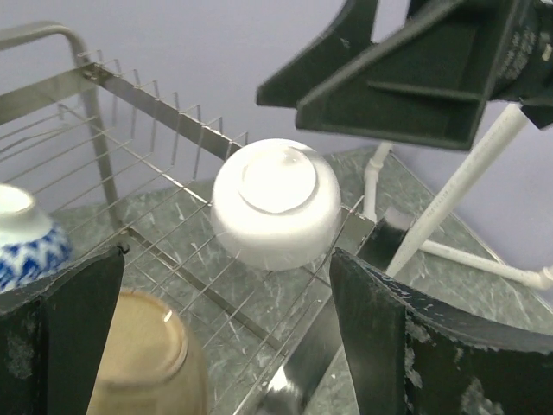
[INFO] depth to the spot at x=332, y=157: 0.993 m
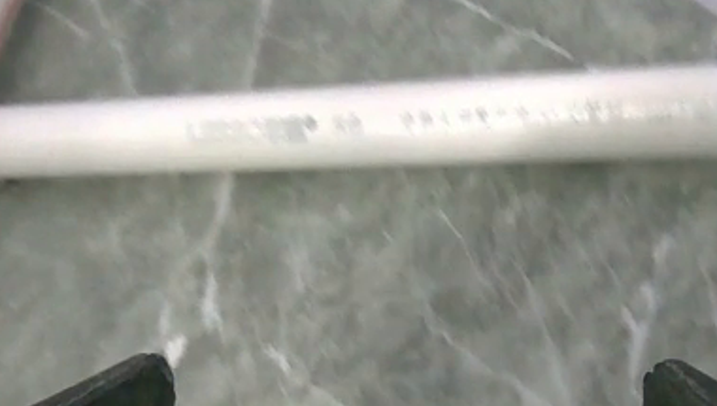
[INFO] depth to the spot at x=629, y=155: 0.220 m
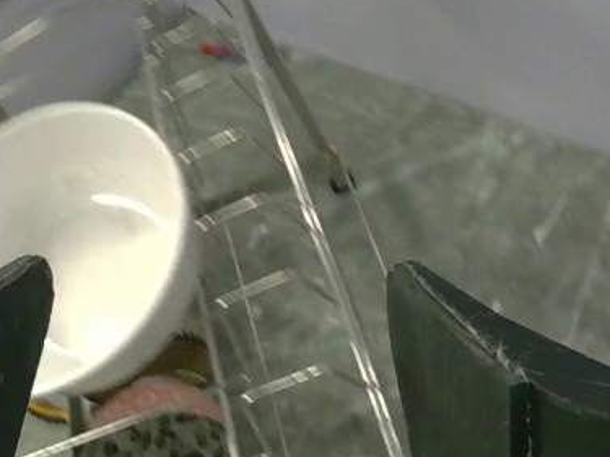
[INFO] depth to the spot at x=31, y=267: 0.134 m
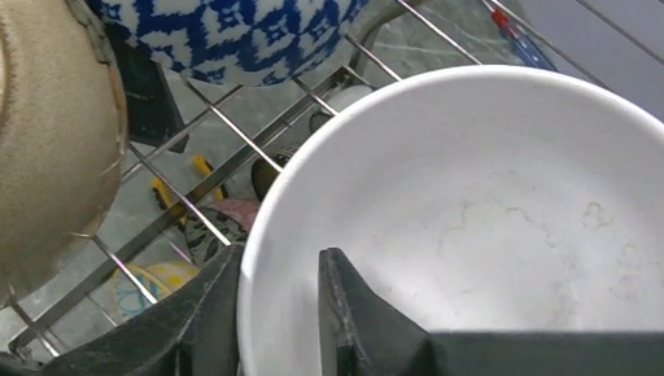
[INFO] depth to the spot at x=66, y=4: 0.128 m
